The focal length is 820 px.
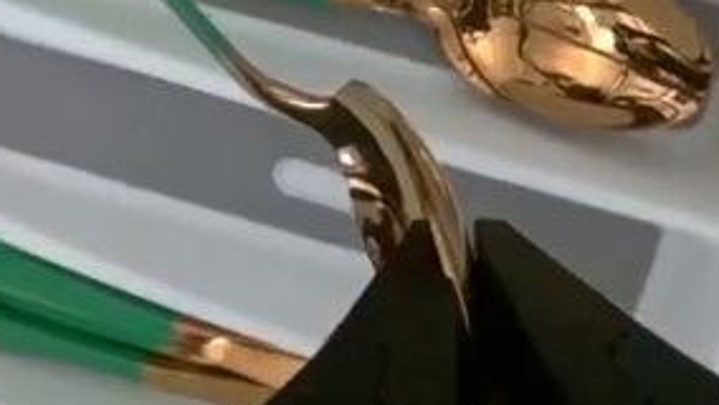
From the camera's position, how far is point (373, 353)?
0.070 m

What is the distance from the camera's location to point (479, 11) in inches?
7.89

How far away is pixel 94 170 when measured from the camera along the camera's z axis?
24.7 cm

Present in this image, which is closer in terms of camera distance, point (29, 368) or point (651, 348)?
point (651, 348)

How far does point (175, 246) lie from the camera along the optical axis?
0.796ft

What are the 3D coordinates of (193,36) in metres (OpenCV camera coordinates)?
(-0.046, -0.046, 0.225)

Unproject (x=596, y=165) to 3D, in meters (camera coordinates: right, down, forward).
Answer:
(0.058, -0.009, 0.199)

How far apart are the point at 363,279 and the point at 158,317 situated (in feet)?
0.199

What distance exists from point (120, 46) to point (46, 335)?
9.0cm

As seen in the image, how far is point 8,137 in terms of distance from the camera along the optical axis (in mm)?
247

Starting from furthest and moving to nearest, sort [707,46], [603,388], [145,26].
[145,26] → [707,46] → [603,388]

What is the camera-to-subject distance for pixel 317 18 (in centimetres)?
22.2

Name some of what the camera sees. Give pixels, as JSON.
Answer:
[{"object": "spoon", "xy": [383, 183]}]

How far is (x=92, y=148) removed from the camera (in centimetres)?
24.5

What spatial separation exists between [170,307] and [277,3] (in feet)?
0.303

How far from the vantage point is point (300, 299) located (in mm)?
240

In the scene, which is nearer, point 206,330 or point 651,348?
point 651,348

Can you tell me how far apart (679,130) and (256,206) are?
0.119 metres
